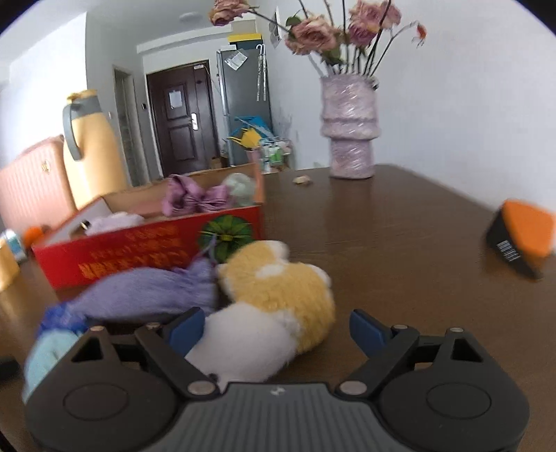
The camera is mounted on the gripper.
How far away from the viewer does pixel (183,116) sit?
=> 4007 mm
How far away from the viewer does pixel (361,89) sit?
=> 447 mm
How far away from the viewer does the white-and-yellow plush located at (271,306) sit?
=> 152 mm
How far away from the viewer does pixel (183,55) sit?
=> 3392 mm
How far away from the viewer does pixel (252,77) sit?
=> 2517 mm
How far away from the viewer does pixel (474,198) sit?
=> 419 mm
